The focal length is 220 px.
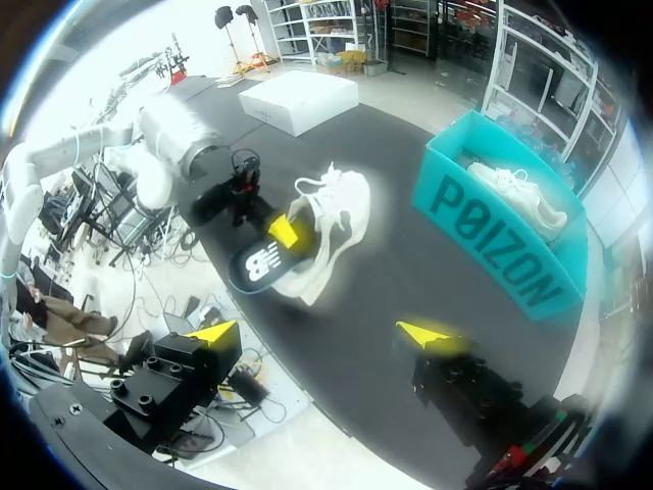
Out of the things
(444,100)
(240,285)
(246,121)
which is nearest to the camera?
(240,285)

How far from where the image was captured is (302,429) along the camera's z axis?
764 millimetres

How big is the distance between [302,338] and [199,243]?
4.533 feet

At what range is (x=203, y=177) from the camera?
9.46 inches

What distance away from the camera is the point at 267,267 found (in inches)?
10.38

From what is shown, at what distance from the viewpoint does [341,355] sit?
0.32 m

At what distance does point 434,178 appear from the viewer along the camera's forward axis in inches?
12.93

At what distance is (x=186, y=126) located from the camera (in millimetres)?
243

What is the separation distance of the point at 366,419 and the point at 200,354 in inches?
13.21

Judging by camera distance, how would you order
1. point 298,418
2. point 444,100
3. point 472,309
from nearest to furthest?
point 472,309 < point 298,418 < point 444,100

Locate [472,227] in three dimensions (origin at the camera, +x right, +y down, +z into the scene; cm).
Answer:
(27.4, -3.7, 31.5)

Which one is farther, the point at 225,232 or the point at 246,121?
the point at 246,121

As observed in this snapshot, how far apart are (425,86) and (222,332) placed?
3711 mm

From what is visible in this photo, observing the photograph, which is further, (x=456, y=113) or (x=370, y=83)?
(x=370, y=83)

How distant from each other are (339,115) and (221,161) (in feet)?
1.74

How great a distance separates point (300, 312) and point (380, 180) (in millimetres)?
341

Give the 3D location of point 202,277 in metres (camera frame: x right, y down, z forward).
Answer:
(-0.783, 0.197, 1.281)

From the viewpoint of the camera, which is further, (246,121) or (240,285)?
(246,121)

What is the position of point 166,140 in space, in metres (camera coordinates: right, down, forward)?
(-0.238, -0.166, 0.241)

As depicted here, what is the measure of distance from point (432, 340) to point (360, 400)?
0.30 m

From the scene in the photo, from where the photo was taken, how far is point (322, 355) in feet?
1.07

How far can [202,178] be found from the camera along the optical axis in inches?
9.43

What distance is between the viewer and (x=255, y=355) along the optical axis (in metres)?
0.92
